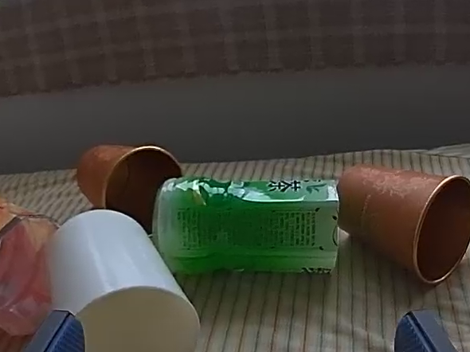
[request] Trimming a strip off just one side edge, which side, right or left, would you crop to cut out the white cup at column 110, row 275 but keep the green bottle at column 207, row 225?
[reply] left
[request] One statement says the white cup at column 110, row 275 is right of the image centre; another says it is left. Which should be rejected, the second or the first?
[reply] the first
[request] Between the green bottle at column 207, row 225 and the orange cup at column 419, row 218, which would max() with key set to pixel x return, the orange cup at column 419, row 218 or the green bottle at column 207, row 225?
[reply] the orange cup
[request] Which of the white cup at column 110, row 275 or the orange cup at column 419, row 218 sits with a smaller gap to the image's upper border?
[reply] the orange cup
